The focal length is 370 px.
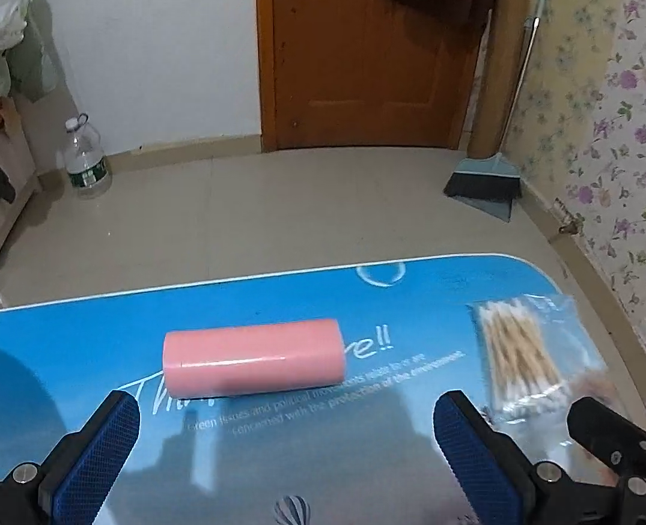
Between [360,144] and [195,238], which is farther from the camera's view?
[360,144]

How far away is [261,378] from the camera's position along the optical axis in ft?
0.546

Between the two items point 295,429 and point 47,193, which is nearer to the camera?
point 295,429

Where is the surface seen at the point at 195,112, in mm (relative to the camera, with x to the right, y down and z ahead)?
(-479, -591, 1291)

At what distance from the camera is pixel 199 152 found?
1394mm

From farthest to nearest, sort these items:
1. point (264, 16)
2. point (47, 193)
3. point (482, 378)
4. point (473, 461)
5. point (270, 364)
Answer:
point (47, 193)
point (264, 16)
point (482, 378)
point (270, 364)
point (473, 461)

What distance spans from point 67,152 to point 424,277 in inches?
56.76

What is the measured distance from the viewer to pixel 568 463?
152 mm

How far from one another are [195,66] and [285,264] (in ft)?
2.686

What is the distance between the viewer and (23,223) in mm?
1108

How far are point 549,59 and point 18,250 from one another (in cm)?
205.5

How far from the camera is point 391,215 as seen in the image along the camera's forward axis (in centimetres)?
122.3

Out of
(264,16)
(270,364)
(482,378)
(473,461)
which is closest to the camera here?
(473,461)

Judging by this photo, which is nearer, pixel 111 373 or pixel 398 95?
pixel 111 373

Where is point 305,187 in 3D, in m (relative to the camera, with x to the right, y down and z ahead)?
(-0.060, -0.268, 1.305)

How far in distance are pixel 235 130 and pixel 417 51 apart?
2.632 ft

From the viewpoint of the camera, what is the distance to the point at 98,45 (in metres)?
0.980

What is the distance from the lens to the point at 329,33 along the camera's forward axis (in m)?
1.169

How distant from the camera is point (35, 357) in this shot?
175 millimetres

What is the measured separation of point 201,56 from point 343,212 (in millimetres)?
771

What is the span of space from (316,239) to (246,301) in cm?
89.6

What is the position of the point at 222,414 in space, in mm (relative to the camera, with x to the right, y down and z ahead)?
(-49, 76, 169)

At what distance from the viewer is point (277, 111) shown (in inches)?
53.41
